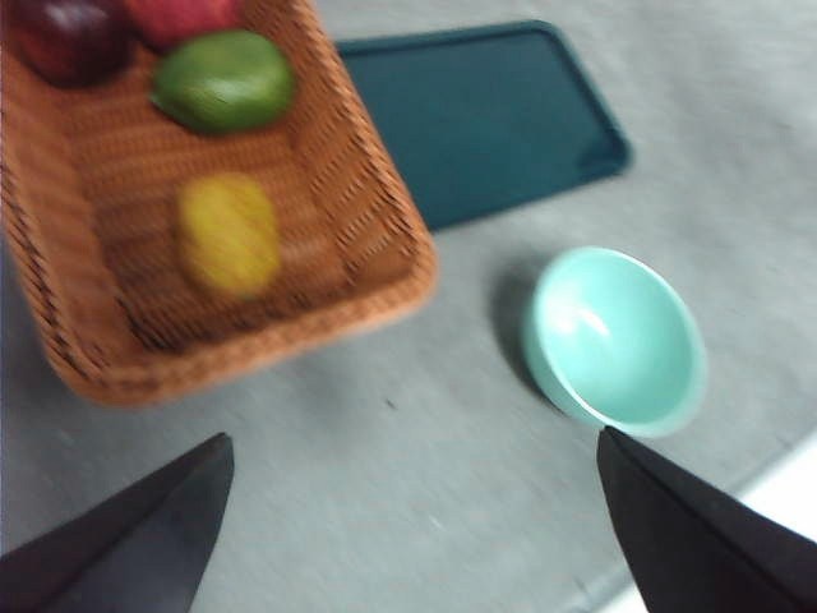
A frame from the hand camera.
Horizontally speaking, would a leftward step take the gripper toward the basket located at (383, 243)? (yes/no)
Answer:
yes
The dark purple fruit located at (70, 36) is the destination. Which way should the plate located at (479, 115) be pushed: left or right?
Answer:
left
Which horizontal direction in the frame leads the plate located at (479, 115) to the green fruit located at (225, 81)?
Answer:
left
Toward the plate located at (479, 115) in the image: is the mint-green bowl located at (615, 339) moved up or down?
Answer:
up
